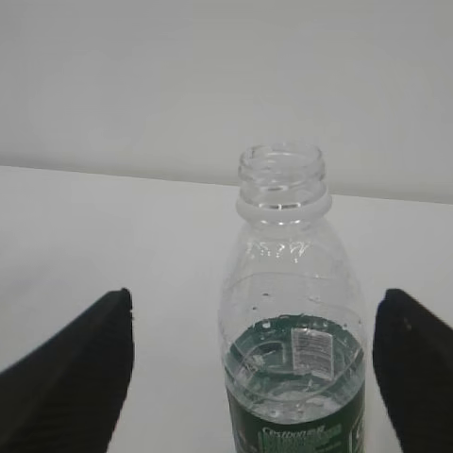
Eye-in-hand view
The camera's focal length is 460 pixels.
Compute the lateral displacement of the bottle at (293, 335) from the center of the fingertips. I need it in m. Maybe 0.018 m right.
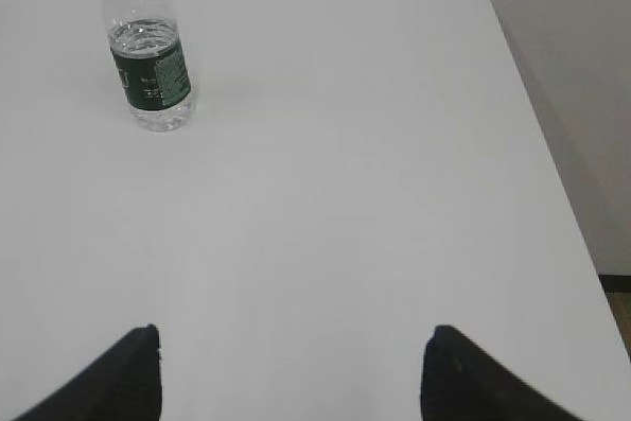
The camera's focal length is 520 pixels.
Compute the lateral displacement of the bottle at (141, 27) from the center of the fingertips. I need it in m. Maybe 0.114 m left.
